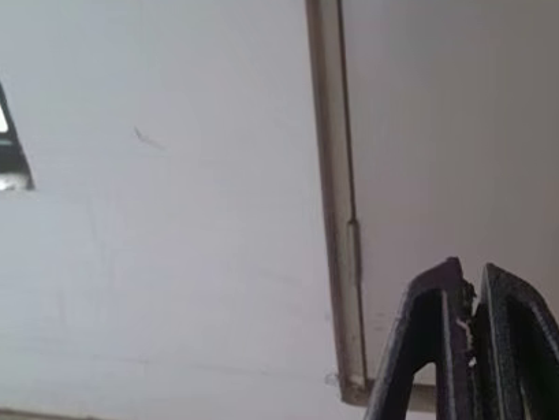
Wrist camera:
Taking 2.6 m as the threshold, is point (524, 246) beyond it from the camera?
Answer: No.
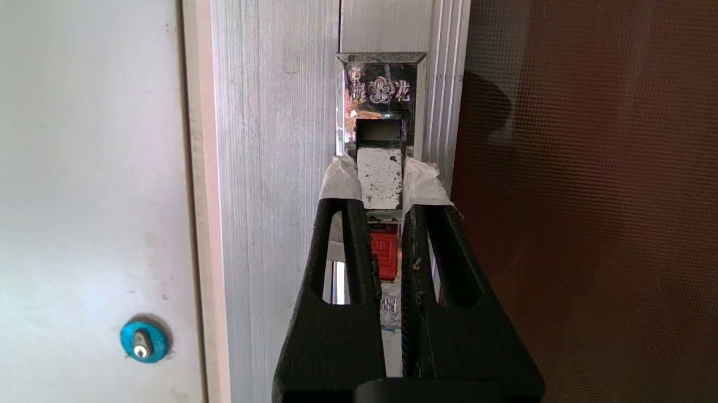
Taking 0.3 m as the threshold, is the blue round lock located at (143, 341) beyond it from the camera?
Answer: Yes.
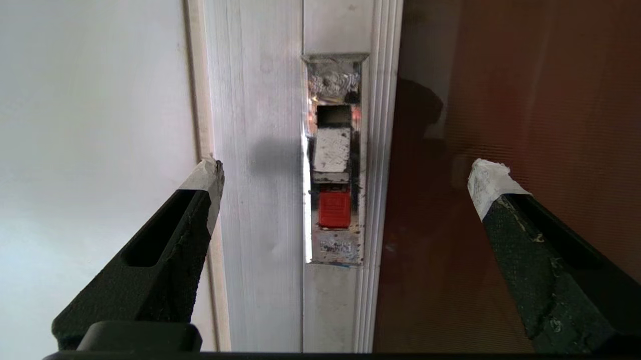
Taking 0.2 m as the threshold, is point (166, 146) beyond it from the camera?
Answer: Yes.
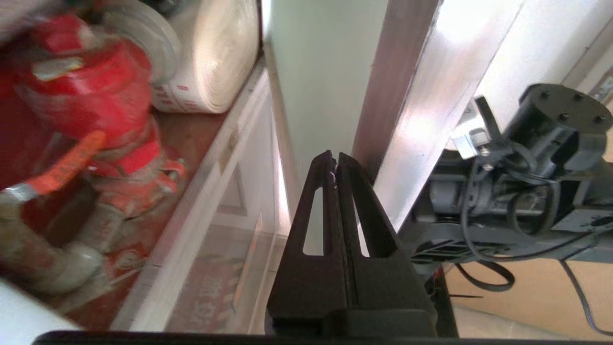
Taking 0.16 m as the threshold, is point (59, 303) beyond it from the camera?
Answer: Yes.
